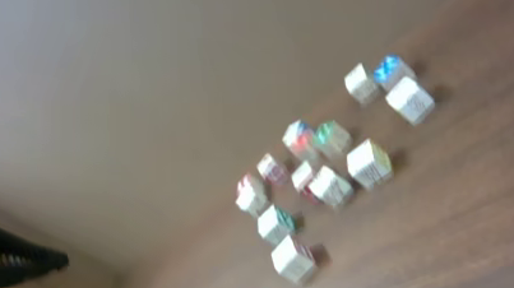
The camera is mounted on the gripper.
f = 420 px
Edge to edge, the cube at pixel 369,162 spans 3.9 cm.
